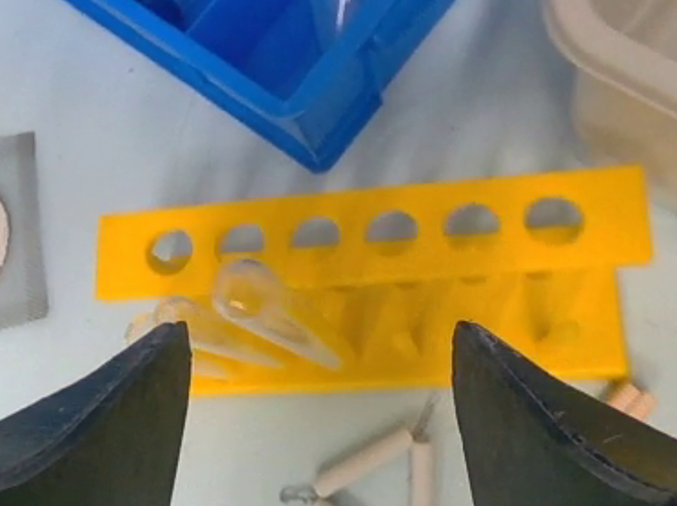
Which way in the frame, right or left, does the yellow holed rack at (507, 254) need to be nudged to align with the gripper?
left
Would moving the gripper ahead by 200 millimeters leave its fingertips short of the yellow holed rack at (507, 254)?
no
